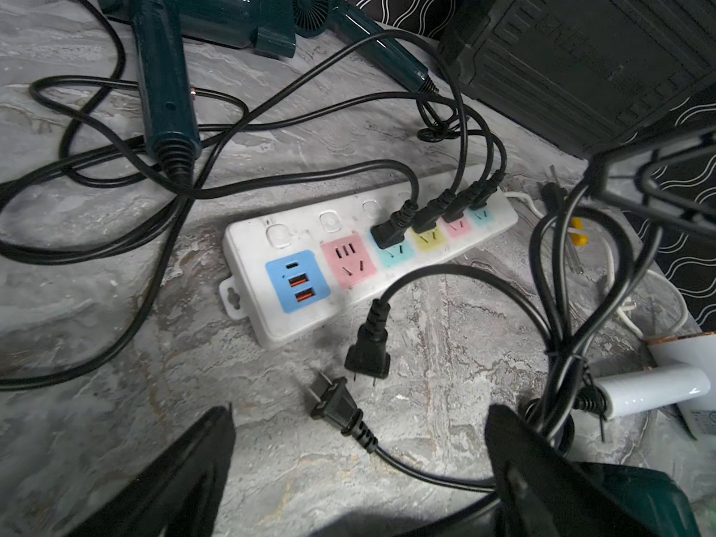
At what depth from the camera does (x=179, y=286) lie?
7.66 inches

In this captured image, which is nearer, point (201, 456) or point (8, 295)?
point (201, 456)

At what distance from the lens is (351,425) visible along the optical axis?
19.4 centimetres

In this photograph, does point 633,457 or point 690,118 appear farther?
point 690,118

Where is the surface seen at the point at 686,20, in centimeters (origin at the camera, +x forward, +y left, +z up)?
(35.4, -41.0, 28.9)

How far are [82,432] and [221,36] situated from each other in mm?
300

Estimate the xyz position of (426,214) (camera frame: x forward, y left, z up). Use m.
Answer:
(0.247, -0.057, 0.043)

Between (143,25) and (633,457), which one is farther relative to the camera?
(633,457)

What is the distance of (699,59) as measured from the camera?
39.0cm

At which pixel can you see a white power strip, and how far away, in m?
[292,321], 0.185 m

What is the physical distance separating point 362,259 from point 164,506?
17.4cm

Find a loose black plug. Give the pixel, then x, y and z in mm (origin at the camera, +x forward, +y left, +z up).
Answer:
(334, 404), at (190, 14, -78)

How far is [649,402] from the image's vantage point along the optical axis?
0.980 feet

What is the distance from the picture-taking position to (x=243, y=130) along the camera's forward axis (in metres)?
0.255

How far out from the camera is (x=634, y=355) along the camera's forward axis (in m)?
0.380

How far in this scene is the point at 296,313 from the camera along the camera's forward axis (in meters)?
0.188

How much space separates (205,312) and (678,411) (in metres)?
0.542

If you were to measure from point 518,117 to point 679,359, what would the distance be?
14.86 inches

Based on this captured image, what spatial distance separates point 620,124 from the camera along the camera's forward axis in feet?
1.579
